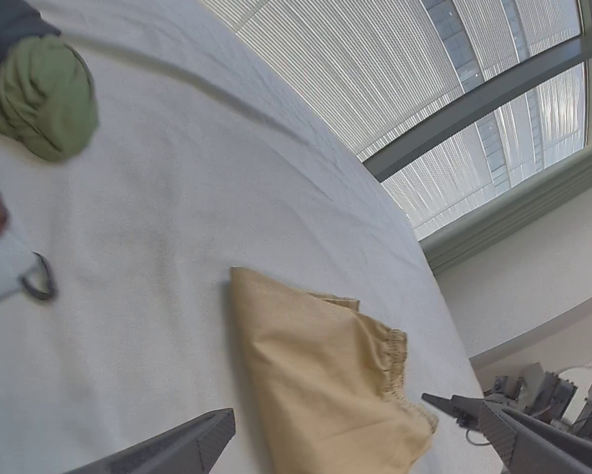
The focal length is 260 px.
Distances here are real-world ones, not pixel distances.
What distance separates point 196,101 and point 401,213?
4.170 feet

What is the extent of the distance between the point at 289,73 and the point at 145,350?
49.66 inches

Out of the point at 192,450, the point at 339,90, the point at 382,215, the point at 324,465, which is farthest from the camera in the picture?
the point at 339,90

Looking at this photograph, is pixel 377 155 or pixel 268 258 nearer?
pixel 268 258

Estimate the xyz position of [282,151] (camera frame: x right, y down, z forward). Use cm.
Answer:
(-3.0, -17.2, 53.1)

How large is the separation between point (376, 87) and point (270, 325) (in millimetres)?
1321

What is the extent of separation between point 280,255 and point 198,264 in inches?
4.78

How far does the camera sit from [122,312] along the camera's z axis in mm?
168

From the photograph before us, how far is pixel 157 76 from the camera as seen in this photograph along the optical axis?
0.342 meters

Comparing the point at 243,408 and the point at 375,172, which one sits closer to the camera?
the point at 243,408

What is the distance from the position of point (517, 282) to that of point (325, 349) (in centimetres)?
197.6

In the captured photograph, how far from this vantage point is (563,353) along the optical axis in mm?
1330

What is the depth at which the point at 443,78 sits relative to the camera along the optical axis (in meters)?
1.109

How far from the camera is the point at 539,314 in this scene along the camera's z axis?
126.3 centimetres

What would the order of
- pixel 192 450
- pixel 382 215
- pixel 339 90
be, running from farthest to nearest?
1. pixel 339 90
2. pixel 382 215
3. pixel 192 450

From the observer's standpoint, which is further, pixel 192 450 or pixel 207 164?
pixel 207 164

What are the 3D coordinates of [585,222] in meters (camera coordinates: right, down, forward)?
(2.154, -0.218, 1.245)

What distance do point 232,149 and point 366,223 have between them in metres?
0.448

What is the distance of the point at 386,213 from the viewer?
3.483 ft

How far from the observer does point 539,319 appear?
125.1cm

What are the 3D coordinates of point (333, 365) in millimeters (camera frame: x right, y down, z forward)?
(35, 130, 244)

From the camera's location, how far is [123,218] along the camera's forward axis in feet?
0.684

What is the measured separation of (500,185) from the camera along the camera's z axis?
148.7cm
